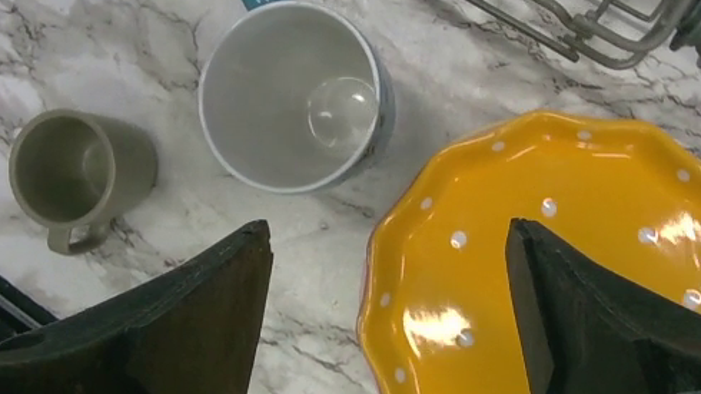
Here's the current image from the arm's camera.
> Would pushing the blue mug at (296, 88) toward the gripper mean moving it rightward in the camera's view?
yes
> Would moving the blue mug at (296, 88) rightward in the camera view bring it horizontally closer to the grey-olive mug at (80, 166)?
no
> Turning the picture 90 degrees clockwise into portrait, which half would hold the grey-olive mug at (80, 166), the top or bottom?
top
> Is the orange dotted plate at (614, 185) closer to the image's left edge than to its right edge?
no
